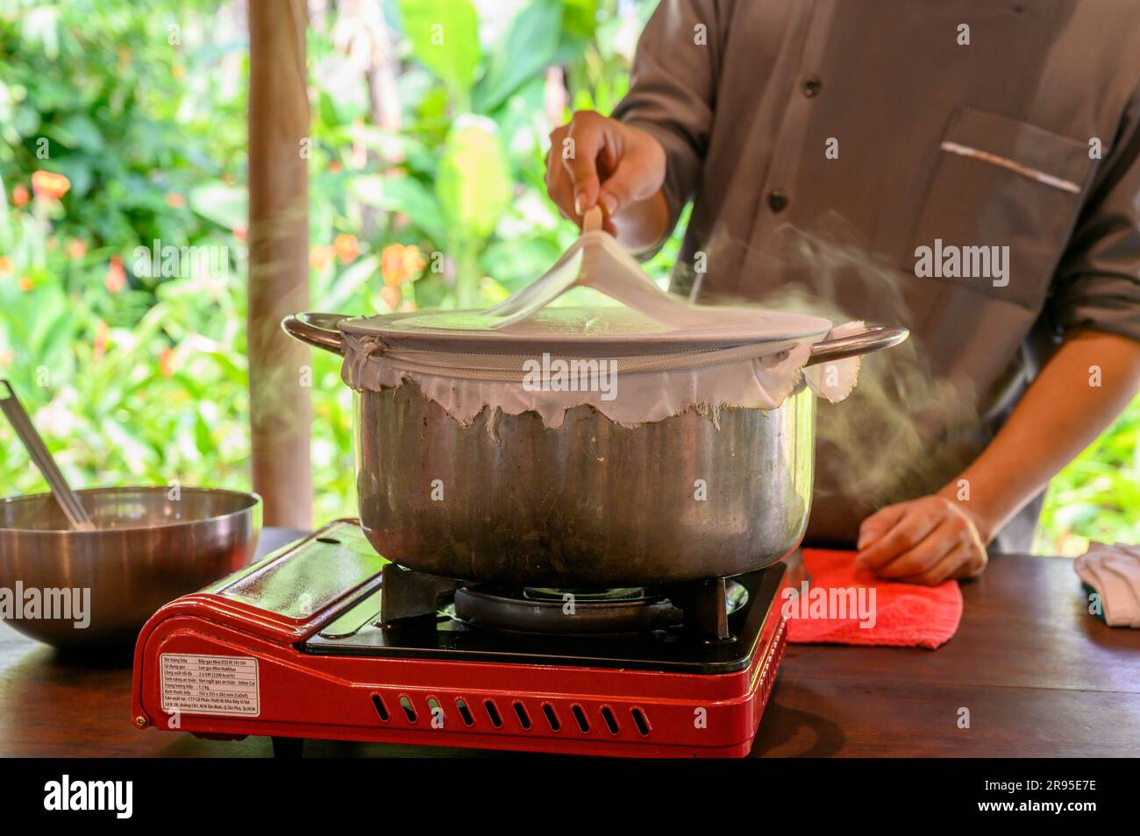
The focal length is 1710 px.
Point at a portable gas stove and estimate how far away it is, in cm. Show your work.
Position in the image: (460, 657)
Opposite edges: (137, 648), (775, 666)
Size in pixels = sqrt((775 - 137)**2 + (666 - 648)**2) = 638 px
True size ~ 33.9 cm
Distance from the camera = focal length * true size / size in pixels = 1710 * 33.9 / 638 = 90.9 cm
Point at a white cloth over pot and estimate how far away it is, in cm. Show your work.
Position in the image: (596, 352)
Opposite edges: (345, 348), (856, 357)
Size in pixels = sqrt((856 - 345)**2 + (357 - 348)**2) = 511 px
True size ~ 26.1 cm
Distance from the camera = focal length * true size / size in pixels = 1710 * 26.1 / 511 = 87.3 cm
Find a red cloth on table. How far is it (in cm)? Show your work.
Position in the image: (892, 606)
Opposite edges: (782, 599), (960, 619)
Size in pixels = sqrt((960 - 782)**2 + (619 - 599)**2) = 179 px
True size ~ 12.0 cm
Distance from the camera = focal length * true size / size in pixels = 1710 * 12.0 / 179 = 114.6 cm
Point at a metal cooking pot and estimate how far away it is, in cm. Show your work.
Position in the image: (582, 486)
Opposite edges: (359, 482), (810, 486)
Size in pixels = sqrt((810 - 359)**2 + (486 - 482)**2) = 451 px
True size ~ 23.4 cm
Distance from the camera = focal length * true size / size in pixels = 1710 * 23.4 / 451 = 88.7 cm
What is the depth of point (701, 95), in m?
1.523
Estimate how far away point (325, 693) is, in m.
0.901
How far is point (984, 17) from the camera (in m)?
1.416
